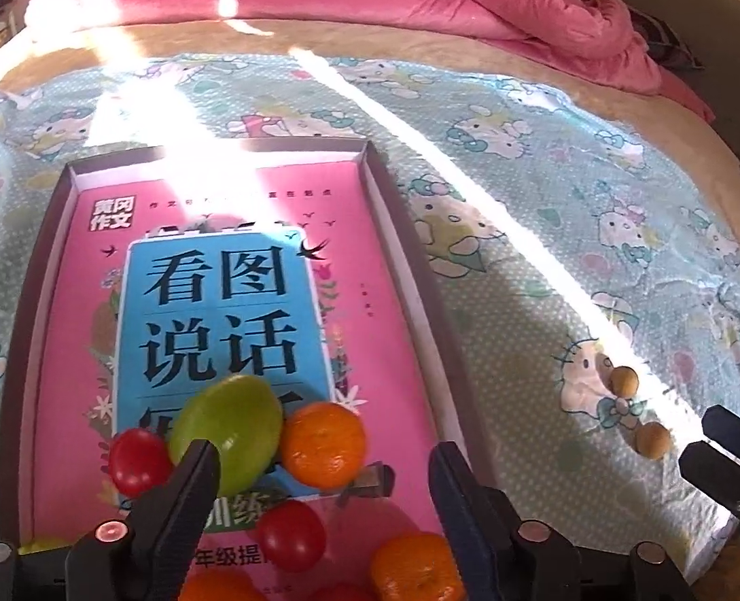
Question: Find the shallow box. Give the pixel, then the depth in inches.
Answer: x=408, y=255, 10 inches

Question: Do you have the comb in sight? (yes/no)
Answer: No

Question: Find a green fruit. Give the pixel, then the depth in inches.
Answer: x=228, y=429, 6 inches

